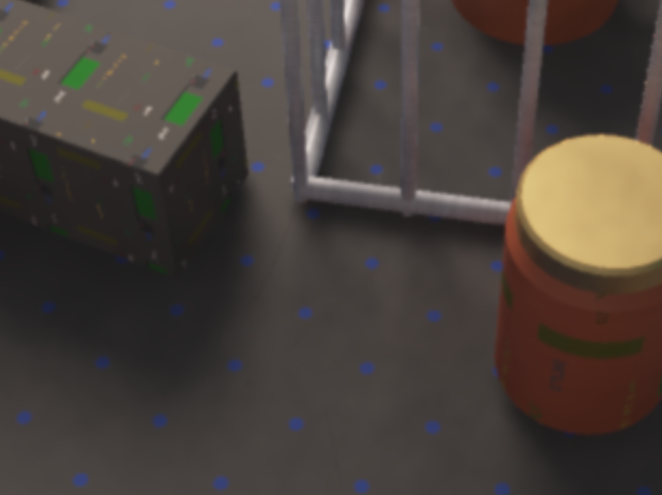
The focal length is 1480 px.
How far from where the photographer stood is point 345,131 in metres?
0.717

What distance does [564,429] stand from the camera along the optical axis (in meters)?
0.601

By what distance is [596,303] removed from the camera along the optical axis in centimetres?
53.6

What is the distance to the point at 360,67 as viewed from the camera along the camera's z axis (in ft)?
2.443

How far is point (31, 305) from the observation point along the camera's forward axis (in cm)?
65.9

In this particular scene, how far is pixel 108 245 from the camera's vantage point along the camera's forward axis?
2.199 ft
